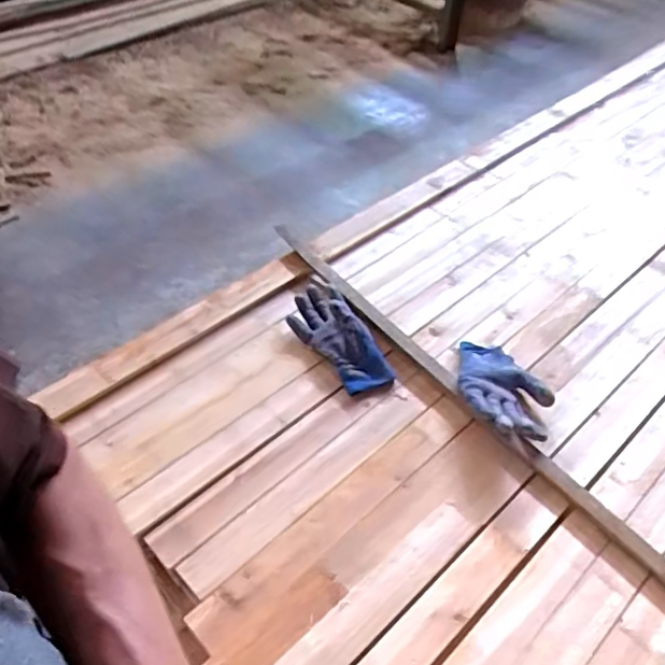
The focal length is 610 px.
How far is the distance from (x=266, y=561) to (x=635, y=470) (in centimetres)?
54.9

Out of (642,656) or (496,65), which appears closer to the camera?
(642,656)

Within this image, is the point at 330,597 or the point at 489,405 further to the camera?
the point at 489,405

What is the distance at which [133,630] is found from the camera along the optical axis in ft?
1.151

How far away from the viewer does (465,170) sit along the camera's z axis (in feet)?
4.264

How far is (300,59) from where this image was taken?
2420 millimetres

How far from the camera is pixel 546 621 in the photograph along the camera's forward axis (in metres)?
0.738

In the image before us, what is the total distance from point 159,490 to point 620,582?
0.611m

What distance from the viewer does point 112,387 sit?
0.959 meters

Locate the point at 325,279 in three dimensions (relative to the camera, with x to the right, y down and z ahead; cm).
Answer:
(-1.3, -9.6, 110.7)

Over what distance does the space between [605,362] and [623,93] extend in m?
0.875

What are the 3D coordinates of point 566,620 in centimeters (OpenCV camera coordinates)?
(28.3, 34.9, 74.0)

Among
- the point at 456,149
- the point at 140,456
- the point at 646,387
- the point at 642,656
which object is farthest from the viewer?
the point at 456,149

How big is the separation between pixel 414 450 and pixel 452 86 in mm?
1786

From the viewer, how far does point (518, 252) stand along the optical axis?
120.9 centimetres

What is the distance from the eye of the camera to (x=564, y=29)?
2.240 metres

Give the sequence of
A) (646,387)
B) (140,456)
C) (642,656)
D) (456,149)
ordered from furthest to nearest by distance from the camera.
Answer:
(456,149) > (646,387) > (140,456) > (642,656)

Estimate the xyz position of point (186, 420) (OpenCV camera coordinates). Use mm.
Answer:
(-217, 131, 912)

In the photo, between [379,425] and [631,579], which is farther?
[379,425]

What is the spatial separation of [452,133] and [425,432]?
1.807m

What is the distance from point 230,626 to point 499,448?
0.443 m

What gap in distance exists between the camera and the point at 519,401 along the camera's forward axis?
940 millimetres

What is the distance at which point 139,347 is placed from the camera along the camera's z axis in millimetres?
1013
